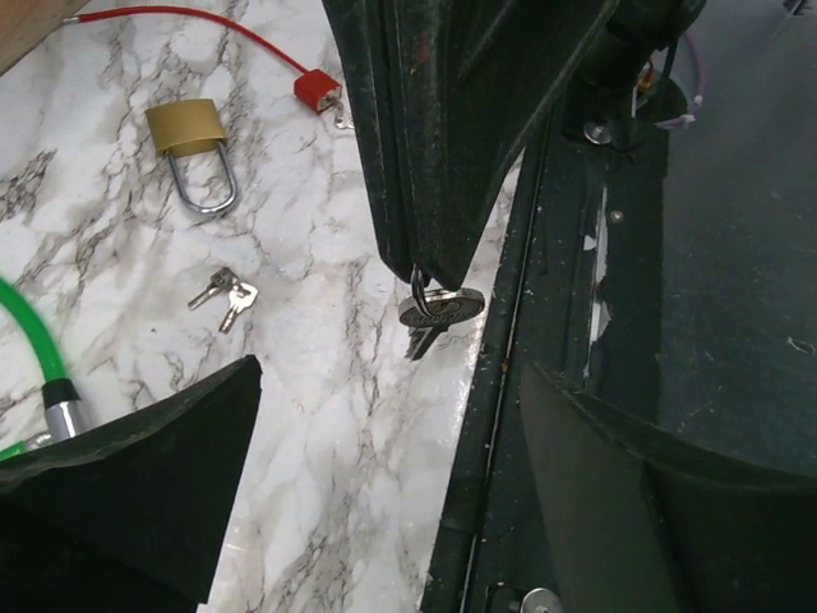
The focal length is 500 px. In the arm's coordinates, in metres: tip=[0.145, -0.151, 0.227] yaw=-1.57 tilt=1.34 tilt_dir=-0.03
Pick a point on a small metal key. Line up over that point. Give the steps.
Small metal key: pixel (225, 280)
Spot straight below the gripper: (390, 375)
Offset right in the picture ≈ -0.112 m
Offset up in the picture ≈ 0.142 m
Picture right, in the arm's axes = (cos(yaw), sin(yaw)) = (cos(-1.57), sin(-1.57)) = (0.001, -1.000)
Picture up, in the arm's axes = (-sin(yaw), cos(yaw)) = (1.000, 0.001)
Move = offset right · picture right + offset up · picture up = -0.112 · (0.001, -1.000) + 0.142 · (1.000, 0.001) = (0.142, 0.112) m
Target = tip + move = (0.145, -0.151) + (0.142, 0.112) = (0.287, -0.039) m
Length of the move = √(0.142² + 0.112²) = 0.181 m
Lined up already (within 0.02 m)? 0.181 ≥ 0.02, so no
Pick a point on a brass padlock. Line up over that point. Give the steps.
Brass padlock: pixel (185, 127)
Spot straight below the gripper: (390, 375)
Offset right in the picture ≈ -0.161 m
Offset up in the picture ≈ 0.272 m
Picture right, in the arm's axes = (cos(yaw), sin(yaw)) = (cos(-1.57), sin(-1.57)) = (0.001, -1.000)
Picture up, in the arm's axes = (-sin(yaw), cos(yaw)) = (1.000, 0.001)
Move = offset right · picture right + offset up · picture up = -0.161 · (0.001, -1.000) + 0.272 · (1.000, 0.001) = (0.272, 0.161) m
Target = tip + move = (0.145, -0.151) + (0.272, 0.161) = (0.417, 0.010) m
Length of the move = √(0.272² + 0.161²) = 0.316 m
Lined up already (within 0.02 m)? 0.316 ≥ 0.02, so no
